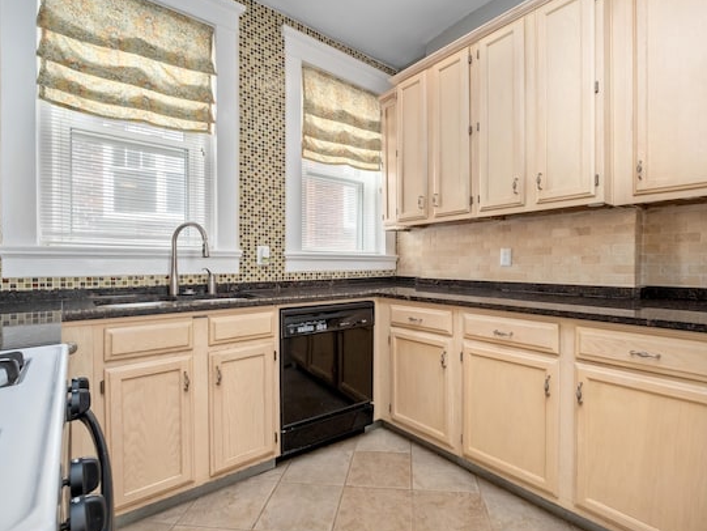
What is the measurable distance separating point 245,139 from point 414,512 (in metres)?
2.31

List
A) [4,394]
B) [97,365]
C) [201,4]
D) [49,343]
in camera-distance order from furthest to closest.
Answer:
[201,4], [97,365], [49,343], [4,394]

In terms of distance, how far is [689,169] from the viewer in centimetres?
161

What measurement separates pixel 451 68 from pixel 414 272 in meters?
1.56

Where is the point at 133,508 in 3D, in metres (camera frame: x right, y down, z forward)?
(-0.95, 1.05, 1.80)

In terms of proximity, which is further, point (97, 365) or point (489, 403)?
point (489, 403)

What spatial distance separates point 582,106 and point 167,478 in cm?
264

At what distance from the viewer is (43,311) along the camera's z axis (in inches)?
62.8

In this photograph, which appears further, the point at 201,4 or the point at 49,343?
the point at 201,4

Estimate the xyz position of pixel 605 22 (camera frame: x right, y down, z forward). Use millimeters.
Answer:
(1212, -1163, 1837)

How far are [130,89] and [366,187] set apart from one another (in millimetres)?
1773

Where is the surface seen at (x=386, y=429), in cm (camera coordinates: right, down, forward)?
(22, 110, 267)

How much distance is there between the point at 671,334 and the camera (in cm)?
136

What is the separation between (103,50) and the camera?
6.96 ft

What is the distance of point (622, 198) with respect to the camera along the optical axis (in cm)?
183

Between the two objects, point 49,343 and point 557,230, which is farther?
point 557,230

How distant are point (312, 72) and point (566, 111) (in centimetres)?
181

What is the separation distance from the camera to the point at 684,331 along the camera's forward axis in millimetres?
1322

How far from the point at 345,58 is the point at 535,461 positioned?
2.96m

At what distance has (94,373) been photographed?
1.68 metres

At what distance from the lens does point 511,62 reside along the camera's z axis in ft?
7.25

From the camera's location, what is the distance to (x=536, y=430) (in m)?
1.78

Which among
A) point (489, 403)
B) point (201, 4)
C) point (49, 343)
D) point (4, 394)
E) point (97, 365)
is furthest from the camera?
point (201, 4)
